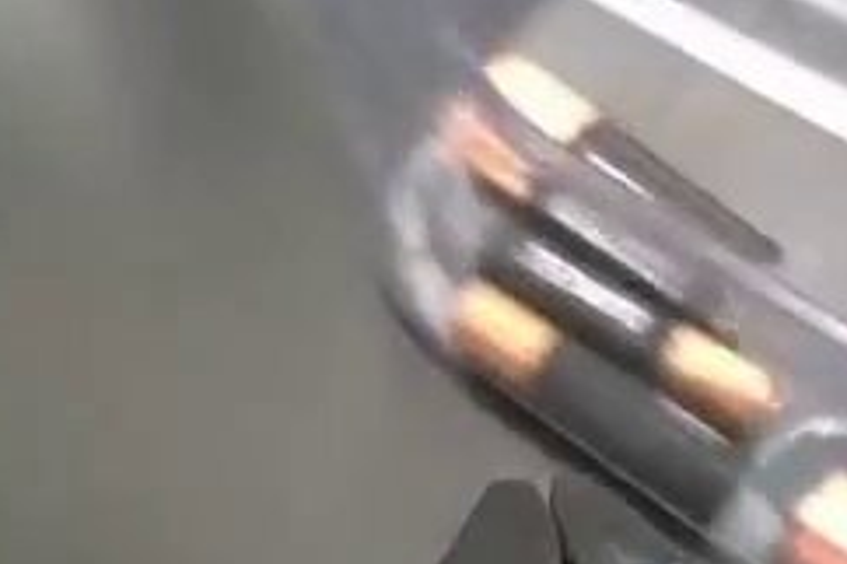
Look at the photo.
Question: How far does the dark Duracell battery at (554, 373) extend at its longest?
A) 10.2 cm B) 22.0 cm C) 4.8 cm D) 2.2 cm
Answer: C)

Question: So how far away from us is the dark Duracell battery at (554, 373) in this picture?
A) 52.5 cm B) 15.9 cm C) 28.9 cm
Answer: B)

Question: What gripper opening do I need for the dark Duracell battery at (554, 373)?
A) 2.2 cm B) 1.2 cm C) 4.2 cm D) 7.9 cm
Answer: B)

